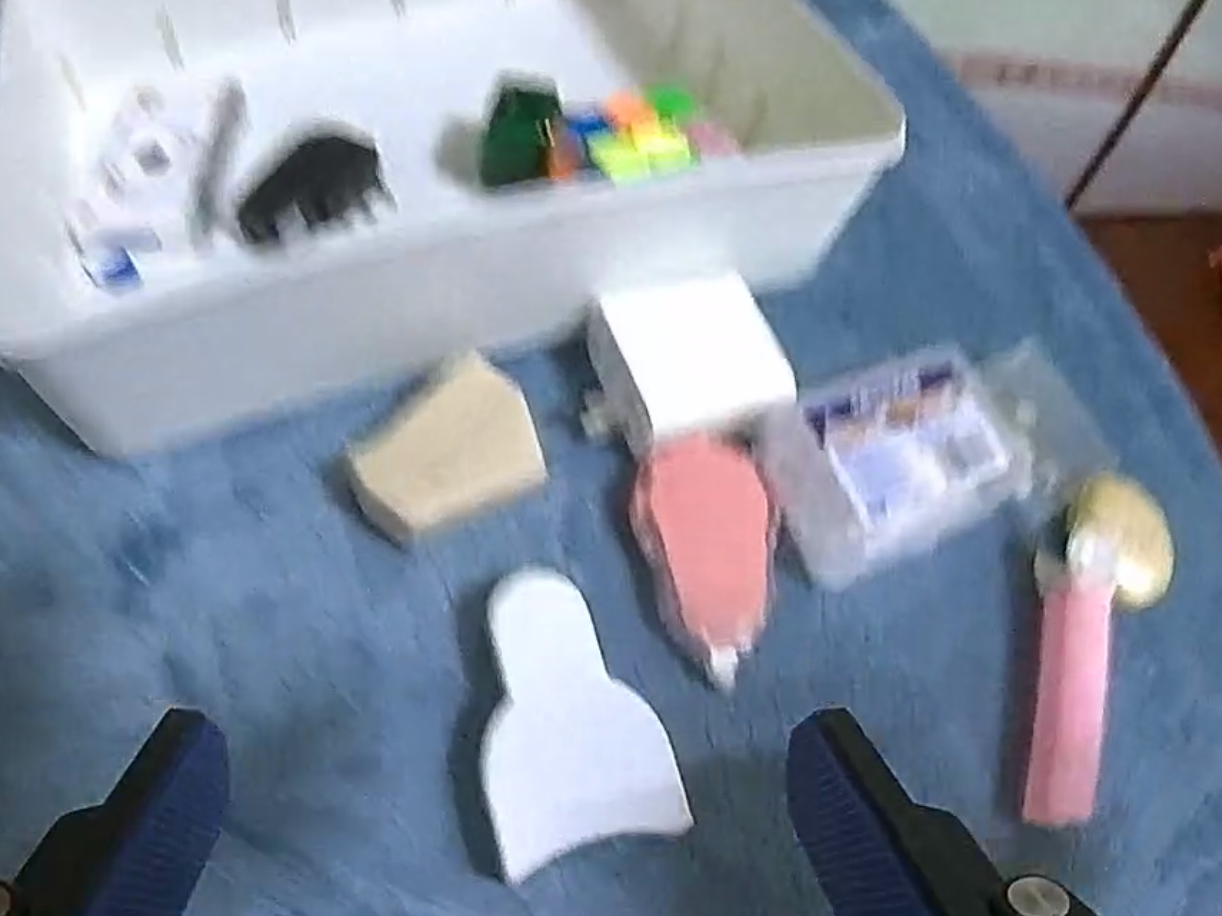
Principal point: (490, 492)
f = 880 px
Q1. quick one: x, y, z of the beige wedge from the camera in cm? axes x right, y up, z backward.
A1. (-1.5, 0.7, -26.3)

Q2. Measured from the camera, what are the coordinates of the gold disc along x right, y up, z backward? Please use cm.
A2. (23.3, -1.8, -26.6)

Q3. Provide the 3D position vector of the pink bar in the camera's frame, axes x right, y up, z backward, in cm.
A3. (18.7, -6.7, -23.9)

